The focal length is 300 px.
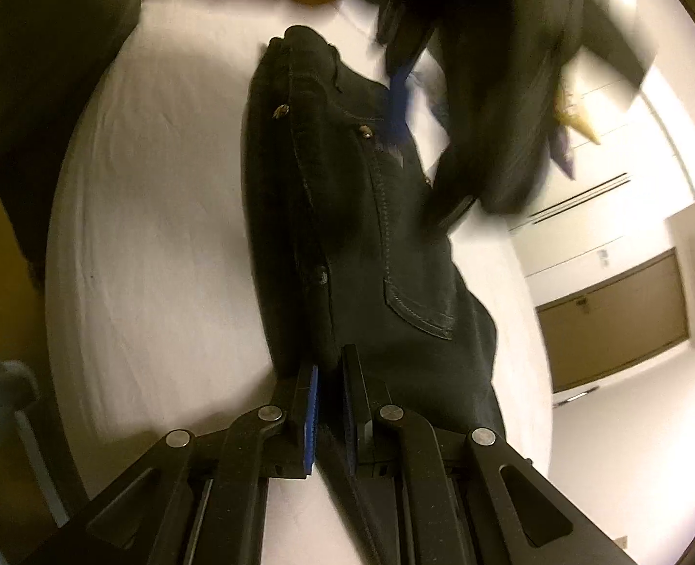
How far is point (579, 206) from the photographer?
2109mm

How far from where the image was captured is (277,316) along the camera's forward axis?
0.446 feet

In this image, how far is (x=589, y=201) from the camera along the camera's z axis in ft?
6.63

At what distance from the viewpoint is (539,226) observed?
2.42 meters

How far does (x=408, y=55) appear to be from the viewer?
7.1 centimetres

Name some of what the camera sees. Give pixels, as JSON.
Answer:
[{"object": "black jeans", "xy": [361, 257]}, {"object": "brown door", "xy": [618, 315]}]

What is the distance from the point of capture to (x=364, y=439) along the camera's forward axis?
0.08 meters
